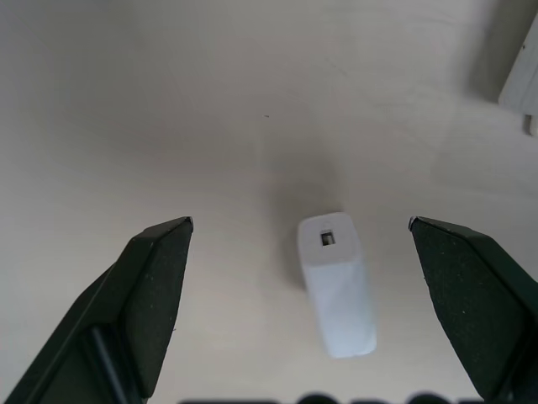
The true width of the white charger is 0.02 m.
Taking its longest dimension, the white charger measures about 0.06 m.
